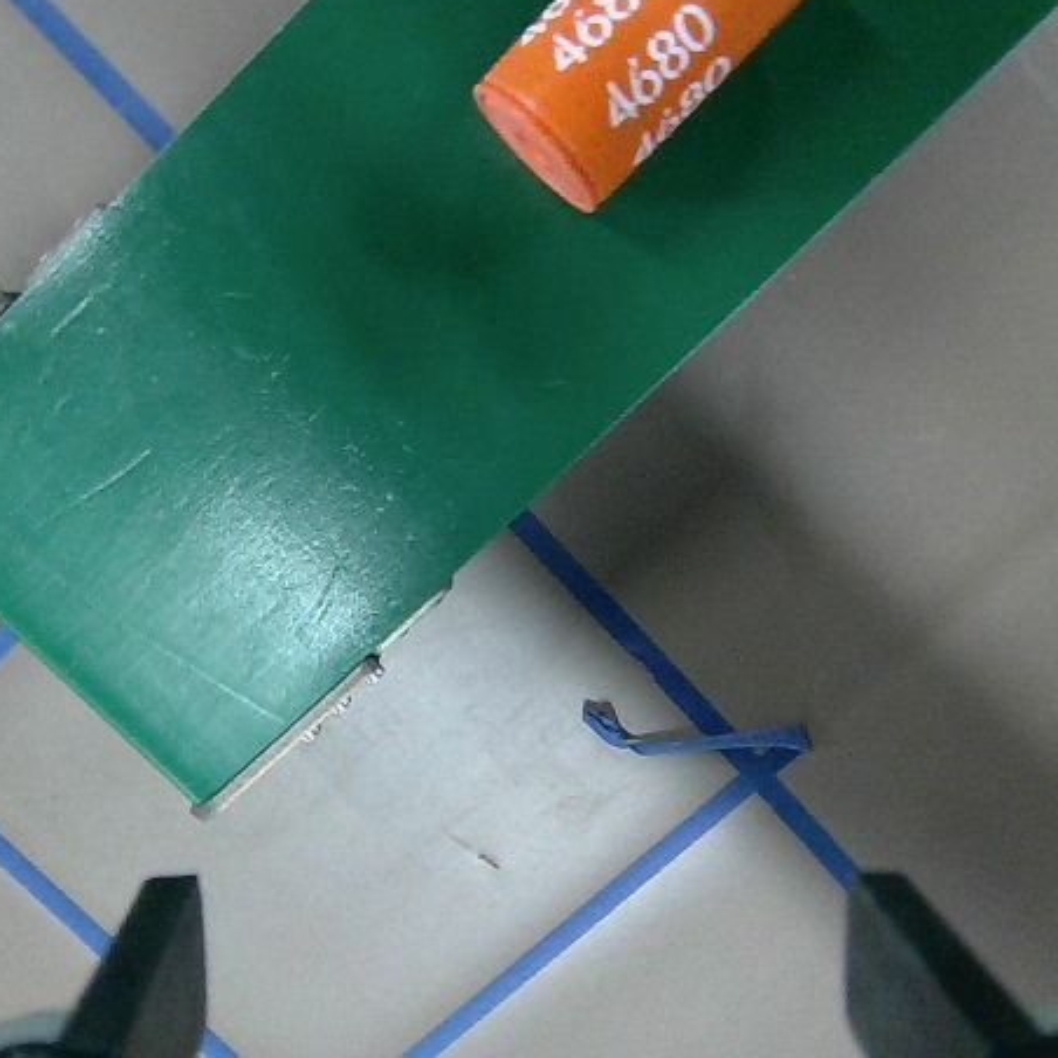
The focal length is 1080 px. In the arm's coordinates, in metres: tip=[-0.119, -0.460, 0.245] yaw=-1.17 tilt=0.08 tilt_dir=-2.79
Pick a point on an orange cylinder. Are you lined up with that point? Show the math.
Orange cylinder: at (661, 15)
Going straight down, the gripper lands at: (481, 531)
Error right in the image ≈ 0.041 m
Error up in the image ≈ 0.154 m
Image right, in the arm's axes = (cos(yaw), sin(yaw)) = (cos(-1.17), sin(-1.17)) = (0.390, -0.921)
Image up, in the arm's axes = (-sin(yaw), cos(yaw)) = (0.921, 0.390)
Move = error right · image right + error up · image up = 0.041 · (0.390, -0.921) + 0.154 · (0.921, 0.390) = (0.158, 0.022) m
Target = tip + move = (-0.119, -0.460) + (0.158, 0.022) = (0.039, -0.438) m
Length of the move = √(0.158² + 0.022²) = 0.160 m
Lined up (within 0.02 m)? 0.160 ≥ 0.02, so no
